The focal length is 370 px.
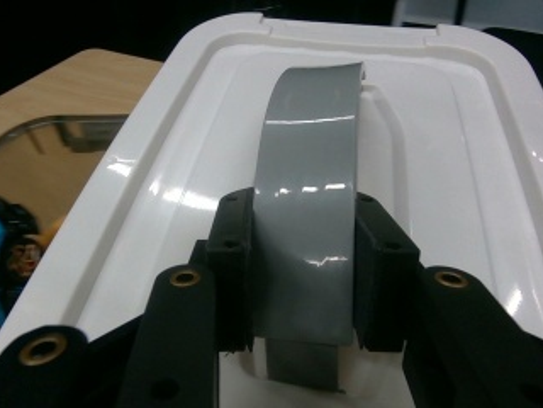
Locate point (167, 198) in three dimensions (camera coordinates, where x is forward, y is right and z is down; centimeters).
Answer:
(13.3, -3.8, -0.2)

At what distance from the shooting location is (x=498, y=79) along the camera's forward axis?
7.07 inches

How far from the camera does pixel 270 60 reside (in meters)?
0.201

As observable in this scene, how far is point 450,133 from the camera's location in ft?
0.541

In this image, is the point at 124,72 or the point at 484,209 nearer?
the point at 484,209

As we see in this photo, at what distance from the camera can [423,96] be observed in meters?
0.181

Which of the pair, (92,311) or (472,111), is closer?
(92,311)

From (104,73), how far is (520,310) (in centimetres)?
63.7

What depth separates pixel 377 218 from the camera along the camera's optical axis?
85 millimetres

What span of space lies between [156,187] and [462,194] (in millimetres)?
112

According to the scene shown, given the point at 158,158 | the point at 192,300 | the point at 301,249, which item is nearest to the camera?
the point at 192,300

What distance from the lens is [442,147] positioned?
15.8 centimetres

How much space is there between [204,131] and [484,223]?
0.116m

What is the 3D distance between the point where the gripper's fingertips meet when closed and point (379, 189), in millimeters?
44

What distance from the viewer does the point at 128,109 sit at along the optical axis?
1.664ft

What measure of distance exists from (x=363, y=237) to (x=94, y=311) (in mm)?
72

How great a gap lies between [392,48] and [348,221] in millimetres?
150

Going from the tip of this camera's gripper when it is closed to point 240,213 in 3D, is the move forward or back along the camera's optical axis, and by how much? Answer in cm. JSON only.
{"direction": "back", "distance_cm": 2.7}

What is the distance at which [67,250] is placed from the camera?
0.106 meters

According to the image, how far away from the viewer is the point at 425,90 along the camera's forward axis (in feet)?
0.601

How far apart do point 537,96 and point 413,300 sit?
0.495 feet

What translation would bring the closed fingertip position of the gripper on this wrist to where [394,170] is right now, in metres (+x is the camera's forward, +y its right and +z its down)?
(0.034, 0.043, -0.019)

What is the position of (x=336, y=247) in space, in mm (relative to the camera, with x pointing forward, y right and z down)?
(86, 15, 10)

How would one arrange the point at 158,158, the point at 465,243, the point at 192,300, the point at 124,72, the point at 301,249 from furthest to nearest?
the point at 124,72, the point at 158,158, the point at 465,243, the point at 301,249, the point at 192,300

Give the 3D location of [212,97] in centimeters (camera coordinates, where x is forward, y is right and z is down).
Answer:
(18.1, -2.9, -5.2)

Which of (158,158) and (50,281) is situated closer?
(50,281)

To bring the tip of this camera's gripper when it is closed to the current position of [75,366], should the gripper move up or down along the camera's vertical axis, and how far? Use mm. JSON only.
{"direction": "down", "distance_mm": 17}
